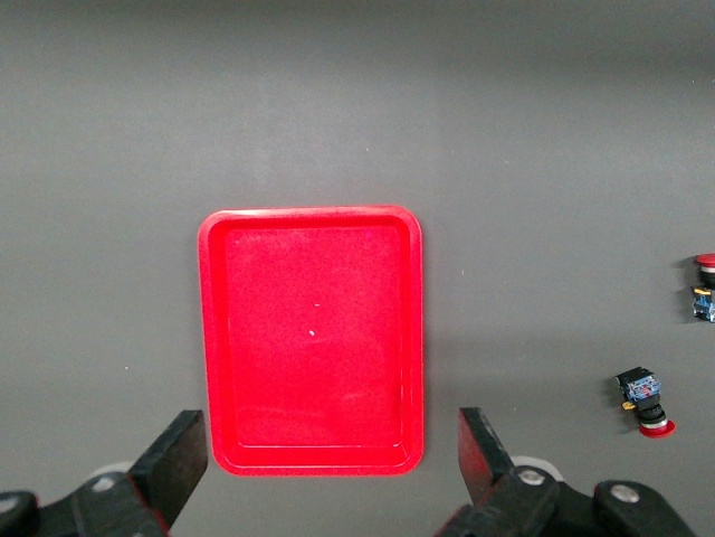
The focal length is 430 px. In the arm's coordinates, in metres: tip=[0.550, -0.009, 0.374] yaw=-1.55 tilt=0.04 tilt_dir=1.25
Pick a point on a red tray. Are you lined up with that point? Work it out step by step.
Red tray: pixel (311, 335)
Going straight down, the gripper lands at: (366, 301)
Gap right in the image ≈ -0.070 m
Gap up in the image ≈ -0.043 m
Image right, in the arm's axes = (cos(yaw), sin(yaw)) = (cos(-1.55), sin(-1.55)) = (0.021, -1.000)
Image up, in the arm's axes = (-sin(yaw), cos(yaw)) = (1.000, 0.021)
Move = gap right * image right + gap up * image up = -0.070 * (0.021, -1.000) + (-0.043) * (1.000, 0.021) = (-0.044, 0.069) m
Goal = tip + move = (0.550, -0.009) + (-0.044, 0.069) = (0.506, 0.060) m
Distance to move = sqrt((-0.044)^2 + 0.069^2) = 0.082 m
Lined up (within 0.02 m)? 0.082 >= 0.02, so no
